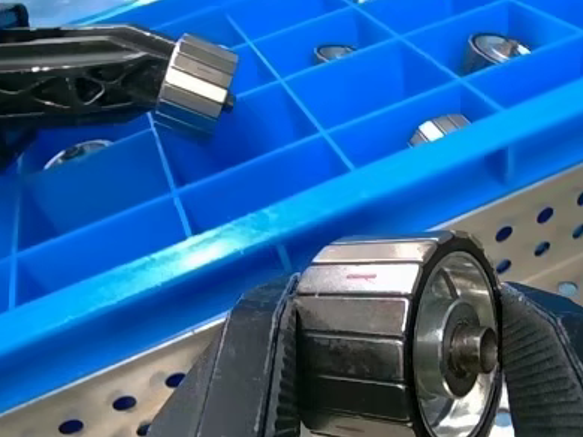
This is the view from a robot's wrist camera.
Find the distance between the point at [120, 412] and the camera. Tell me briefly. Maybe 162 millimetres.
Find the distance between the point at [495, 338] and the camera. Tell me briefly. Maybe 92 millimetres.
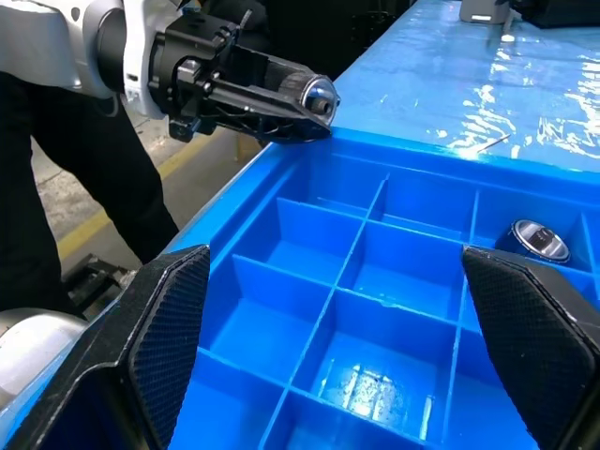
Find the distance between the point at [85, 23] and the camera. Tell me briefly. Maybe 197 millimetres.
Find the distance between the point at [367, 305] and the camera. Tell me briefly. Maybe 165 millimetres.
